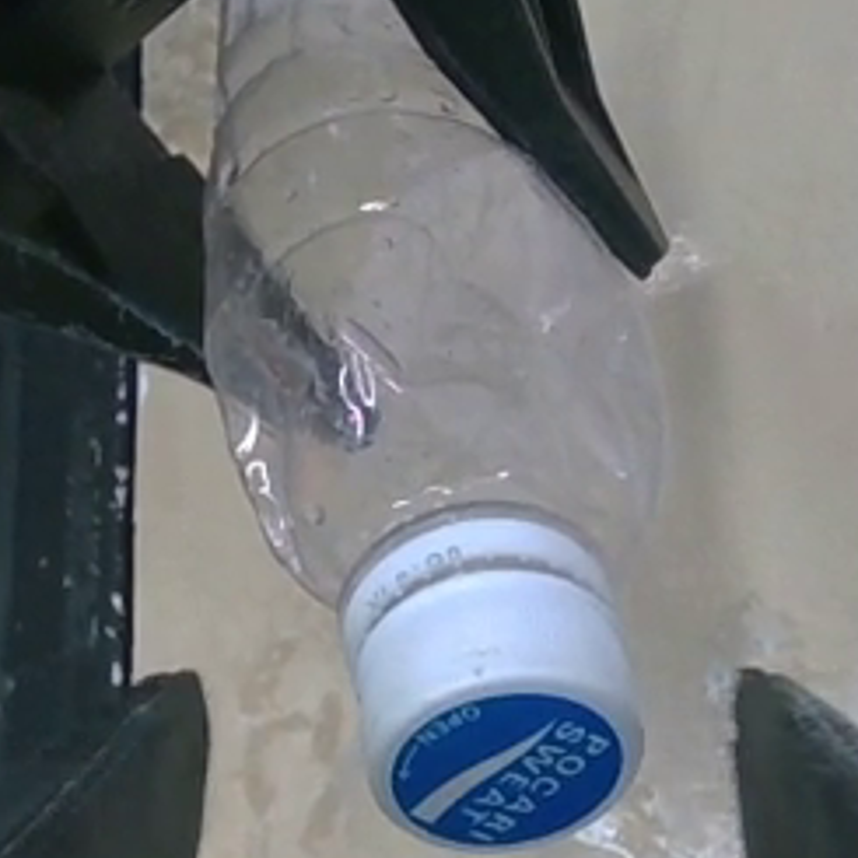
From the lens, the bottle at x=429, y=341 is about 165 mm away.
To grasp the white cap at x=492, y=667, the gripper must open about 28 mm.
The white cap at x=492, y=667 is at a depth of 136 mm.
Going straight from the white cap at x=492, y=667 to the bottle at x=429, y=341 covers 47 mm.
